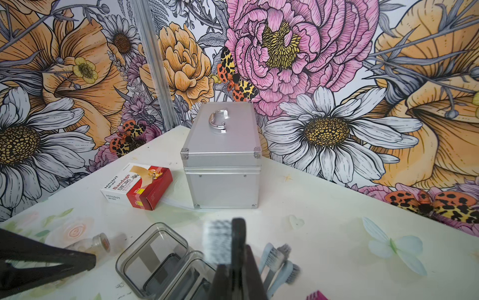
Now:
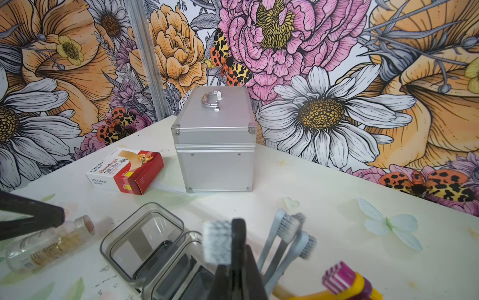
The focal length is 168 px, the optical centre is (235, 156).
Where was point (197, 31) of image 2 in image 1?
[204, 48]
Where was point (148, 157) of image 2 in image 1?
[158, 173]
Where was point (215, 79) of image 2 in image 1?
[221, 93]
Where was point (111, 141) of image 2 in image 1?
[122, 152]
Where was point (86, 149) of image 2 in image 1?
[99, 161]
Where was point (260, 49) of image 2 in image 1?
[265, 67]
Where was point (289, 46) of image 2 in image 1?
[294, 67]
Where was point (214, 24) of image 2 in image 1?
[221, 43]
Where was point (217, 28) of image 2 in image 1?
[224, 46]
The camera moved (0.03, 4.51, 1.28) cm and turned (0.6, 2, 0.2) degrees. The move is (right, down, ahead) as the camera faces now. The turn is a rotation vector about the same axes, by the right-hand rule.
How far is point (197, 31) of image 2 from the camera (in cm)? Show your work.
In image 1: (204, 48)
Lens distortion: small, but non-square pixels can throw off triangulation
Depth ≈ 49.9 cm
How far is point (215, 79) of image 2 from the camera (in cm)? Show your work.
In image 1: (221, 93)
Lens distortion: small, but non-square pixels can throw off triangulation
Depth ≈ 54.8 cm
